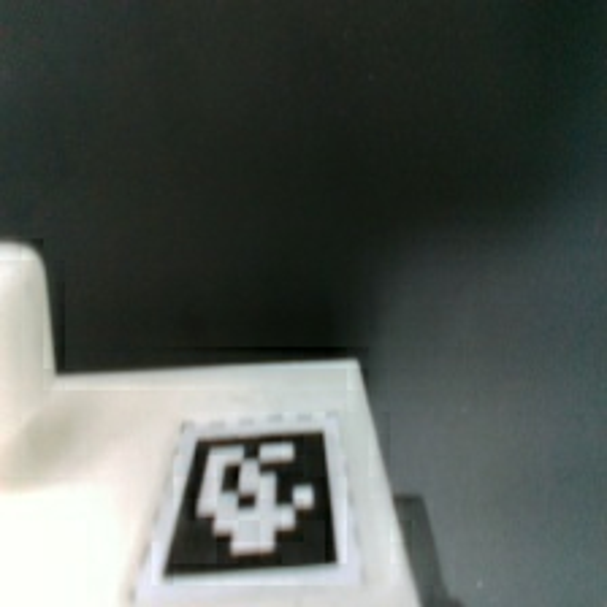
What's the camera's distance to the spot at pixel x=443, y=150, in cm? 9.4
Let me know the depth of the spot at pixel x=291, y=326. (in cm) 9.7
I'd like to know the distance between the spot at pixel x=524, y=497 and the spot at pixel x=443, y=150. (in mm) 55
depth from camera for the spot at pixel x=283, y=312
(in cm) 9.6
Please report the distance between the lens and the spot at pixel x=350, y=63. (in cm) 9.0
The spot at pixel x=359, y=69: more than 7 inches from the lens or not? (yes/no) no
